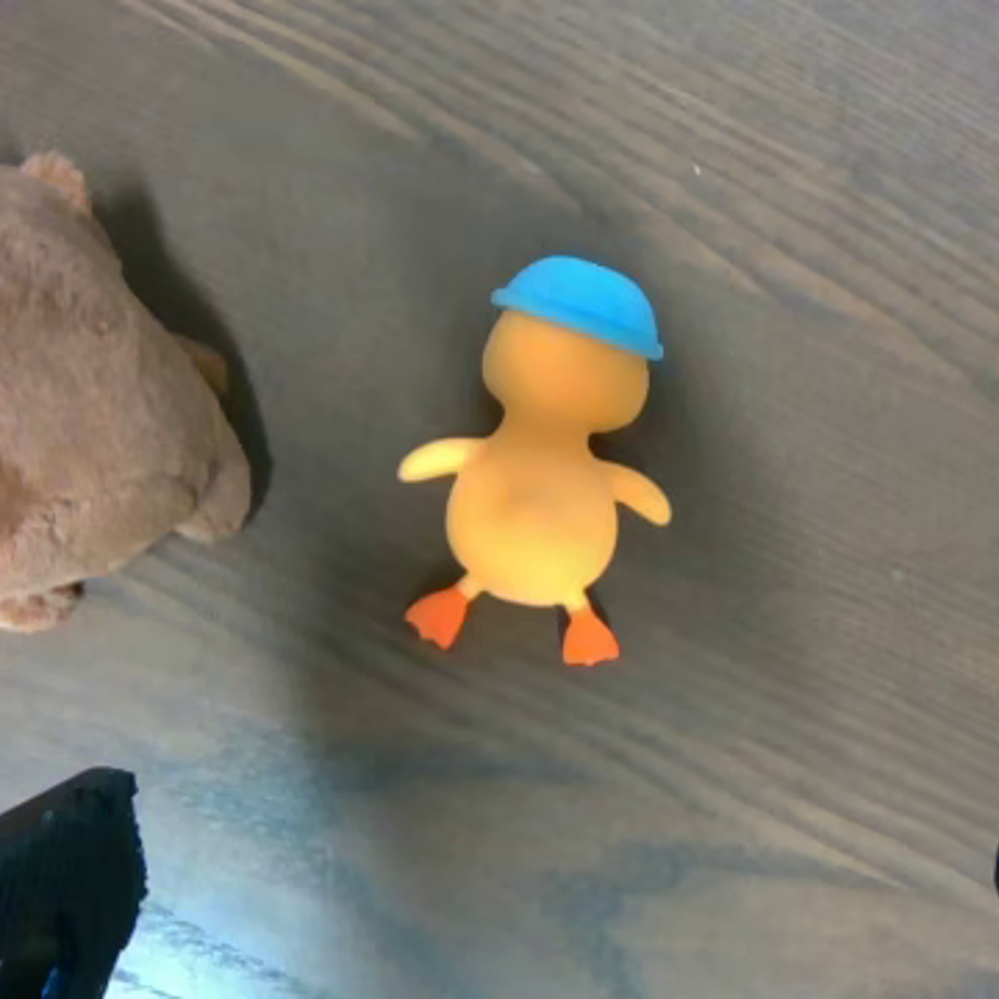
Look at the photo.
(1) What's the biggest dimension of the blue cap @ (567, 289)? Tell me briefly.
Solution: It's about 4.1 cm long.
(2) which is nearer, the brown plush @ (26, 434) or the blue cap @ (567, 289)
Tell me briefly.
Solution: That would be the brown plush.
